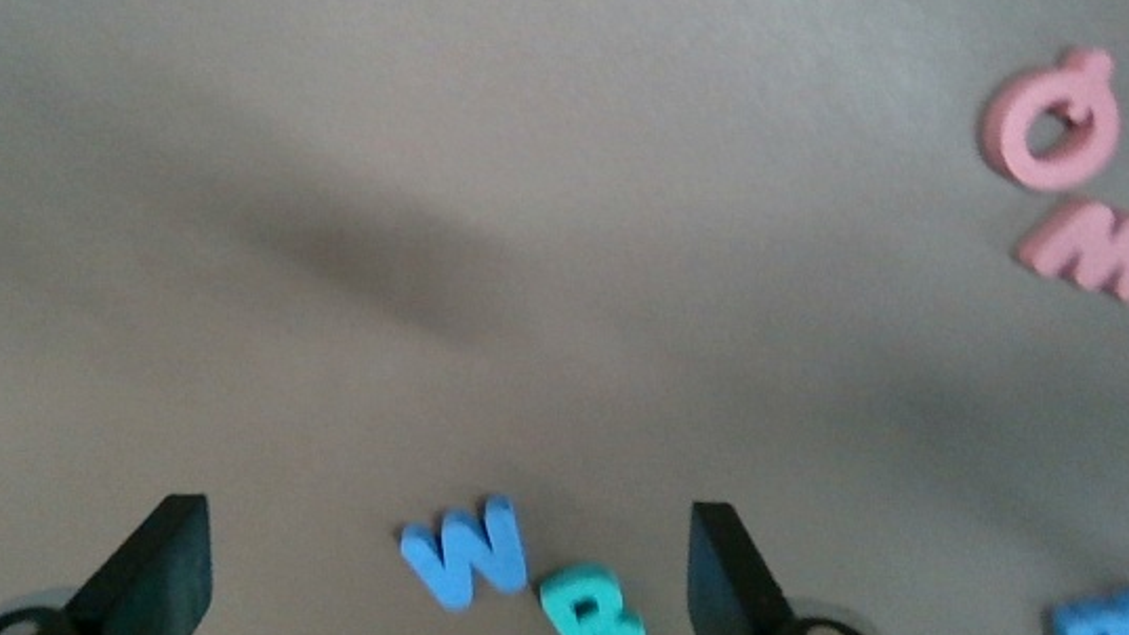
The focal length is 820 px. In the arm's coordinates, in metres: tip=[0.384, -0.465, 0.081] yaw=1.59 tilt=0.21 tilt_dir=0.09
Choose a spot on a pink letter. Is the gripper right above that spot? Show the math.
Pink letter: pixel (1092, 244)
Spot straight below the gripper: (463, 356)
Offset right in the picture ≈ 0.181 m
Offset up in the picture ≈ 0.035 m
Picture right, in the arm's axes = (cos(yaw), sin(yaw)) = (cos(1.59), sin(1.59)) = (-0.019, 1.000)
Picture up, in the arm's axes = (-sin(yaw), cos(yaw)) = (-1.000, -0.019)
Move = offset right · picture right + offset up · picture up = 0.181 · (-0.019, 1.000) + 0.035 · (-1.000, -0.019) = (-0.038, 0.180) m
New position = tip + move = (0.384, -0.465) + (-0.038, 0.180) = (0.346, -0.285) m
Length of the move = √((-0.038)² + 0.180²) = 0.184 m
Lined up (within 0.02 m)? 0.184 ≥ 0.02, so no
